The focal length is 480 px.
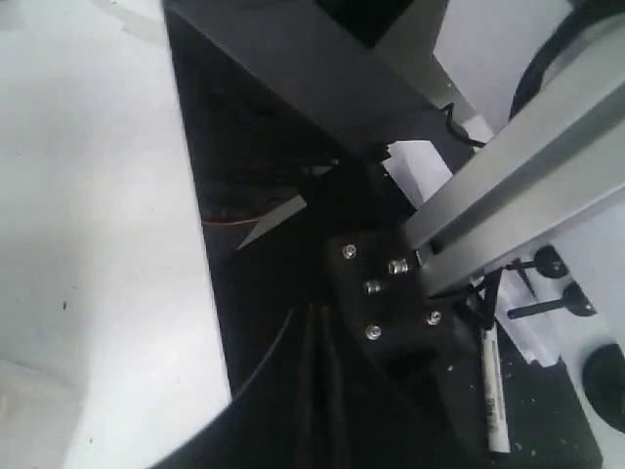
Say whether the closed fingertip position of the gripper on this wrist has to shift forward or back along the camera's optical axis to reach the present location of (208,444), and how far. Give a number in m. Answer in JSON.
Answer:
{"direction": "back", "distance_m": 0.056}

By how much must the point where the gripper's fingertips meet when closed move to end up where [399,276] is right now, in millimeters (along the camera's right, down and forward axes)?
(54, 8, 184)

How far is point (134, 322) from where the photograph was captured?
0.265 metres

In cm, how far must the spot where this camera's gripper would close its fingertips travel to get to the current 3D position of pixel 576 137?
14.2

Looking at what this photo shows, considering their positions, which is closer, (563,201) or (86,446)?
(563,201)

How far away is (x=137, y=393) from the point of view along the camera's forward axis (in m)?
0.251

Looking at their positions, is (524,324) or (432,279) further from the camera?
(524,324)

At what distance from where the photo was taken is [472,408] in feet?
1.210

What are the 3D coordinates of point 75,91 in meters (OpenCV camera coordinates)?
(-0.154, -0.080, 0.318)

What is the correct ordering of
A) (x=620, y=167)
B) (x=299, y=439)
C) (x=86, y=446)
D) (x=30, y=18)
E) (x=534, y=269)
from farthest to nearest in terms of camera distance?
(x=534, y=269)
(x=30, y=18)
(x=86, y=446)
(x=620, y=167)
(x=299, y=439)

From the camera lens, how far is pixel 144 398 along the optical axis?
25.0 centimetres

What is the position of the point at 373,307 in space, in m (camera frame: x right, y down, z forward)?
(0.038, 0.058, 0.296)

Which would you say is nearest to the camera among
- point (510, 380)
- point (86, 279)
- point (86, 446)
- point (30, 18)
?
point (86, 446)

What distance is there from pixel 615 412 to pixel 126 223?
0.417 meters

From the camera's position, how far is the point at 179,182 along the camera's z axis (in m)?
0.304

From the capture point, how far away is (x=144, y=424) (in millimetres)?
245

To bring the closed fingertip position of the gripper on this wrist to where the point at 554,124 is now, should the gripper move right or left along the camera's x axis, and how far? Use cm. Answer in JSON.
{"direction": "right", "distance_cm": 9.7}

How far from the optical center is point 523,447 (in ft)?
1.214

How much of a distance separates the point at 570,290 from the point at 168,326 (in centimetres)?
36.3

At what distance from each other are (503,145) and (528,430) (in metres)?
0.266

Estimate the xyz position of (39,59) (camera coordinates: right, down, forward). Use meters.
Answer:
(-0.181, -0.102, 0.323)

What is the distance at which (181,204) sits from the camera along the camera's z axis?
0.298m

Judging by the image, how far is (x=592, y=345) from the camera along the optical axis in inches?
17.43

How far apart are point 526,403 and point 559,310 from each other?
0.337 feet

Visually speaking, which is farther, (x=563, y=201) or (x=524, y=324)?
(x=524, y=324)

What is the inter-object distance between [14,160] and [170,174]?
0.090 metres

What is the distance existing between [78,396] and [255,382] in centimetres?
20.6
